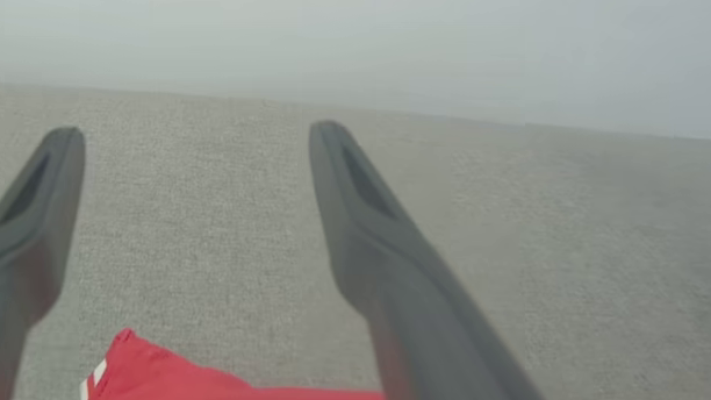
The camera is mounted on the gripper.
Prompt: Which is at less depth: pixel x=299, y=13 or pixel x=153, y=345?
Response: Going with pixel x=153, y=345.

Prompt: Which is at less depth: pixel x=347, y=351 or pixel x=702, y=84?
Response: Going with pixel x=347, y=351.

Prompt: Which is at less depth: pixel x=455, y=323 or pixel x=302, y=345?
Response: Going with pixel x=455, y=323.

